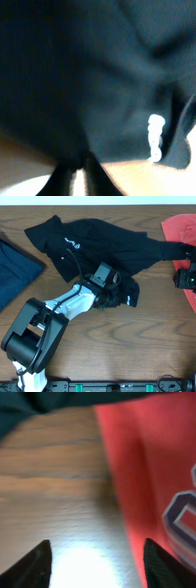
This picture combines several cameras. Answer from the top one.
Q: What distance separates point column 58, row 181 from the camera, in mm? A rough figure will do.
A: 61
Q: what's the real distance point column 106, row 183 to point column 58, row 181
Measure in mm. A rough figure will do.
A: 17
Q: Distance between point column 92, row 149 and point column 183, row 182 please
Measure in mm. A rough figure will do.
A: 109
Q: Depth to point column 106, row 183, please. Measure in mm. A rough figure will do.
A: 61
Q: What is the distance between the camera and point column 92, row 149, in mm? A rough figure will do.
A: 128
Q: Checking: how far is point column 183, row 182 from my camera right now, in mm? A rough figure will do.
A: 179
